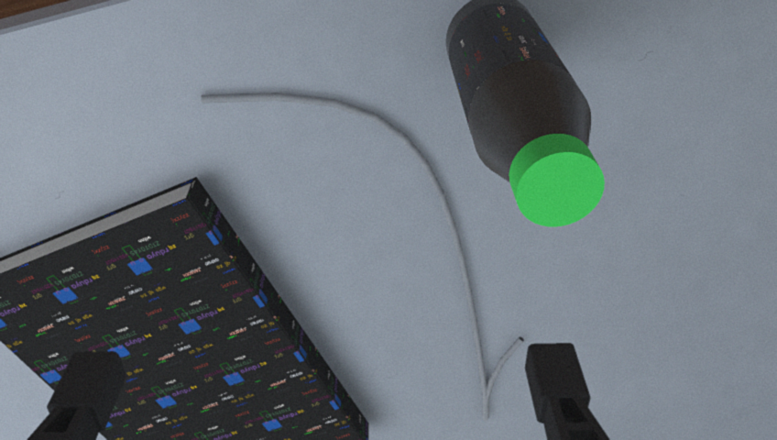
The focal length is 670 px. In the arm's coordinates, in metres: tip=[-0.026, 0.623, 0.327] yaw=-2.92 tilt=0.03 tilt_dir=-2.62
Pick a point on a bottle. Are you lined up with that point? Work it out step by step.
Bottle: at (524, 111)
Where the gripper would land: (344, 12)
Error right in the image ≈ 0.068 m
Error up in the image ≈ 0.000 m
Image right, in the arm's axes = (cos(yaw), sin(yaw)) = (cos(-2.92), sin(-2.92)) = (-0.976, -0.220)
Image up, in the arm's axes = (-sin(yaw), cos(yaw)) = (0.220, -0.976)
Move = error right · image right + error up · image up = 0.068 · (-0.976, -0.220) + 0.000 · (0.220, -0.976) = (-0.066, -0.015) m
Goal = tip + move = (-0.026, 0.623) + (-0.066, -0.015) = (-0.092, 0.608) m
Distance to move = √((-0.066)² + (-0.015)²) = 0.068 m
Lined up (within 0.02 m)? 0.068 ≥ 0.02, so no
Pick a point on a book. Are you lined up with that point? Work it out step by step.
Book: at (173, 326)
Where the gripper would land: (344, 12)
Error right in the image ≈ -0.117 m
Error up in the image ≈ -0.189 m
Image right, in the arm's axes = (cos(yaw), sin(yaw)) = (cos(-2.92), sin(-2.92)) = (-0.976, -0.220)
Image up, in the arm's axes = (-sin(yaw), cos(yaw)) = (0.220, -0.976)
Move = error right · image right + error up · image up = -0.117 · (-0.976, -0.220) + (-0.189) · (0.220, -0.976) = (0.073, 0.210) m
Goal = tip + move = (-0.026, 0.623) + (0.073, 0.210) = (0.047, 0.833) m
Distance to move = √(0.073² + 0.210²) = 0.222 m
Lined up (within 0.02 m)? 0.222 ≥ 0.02, so no
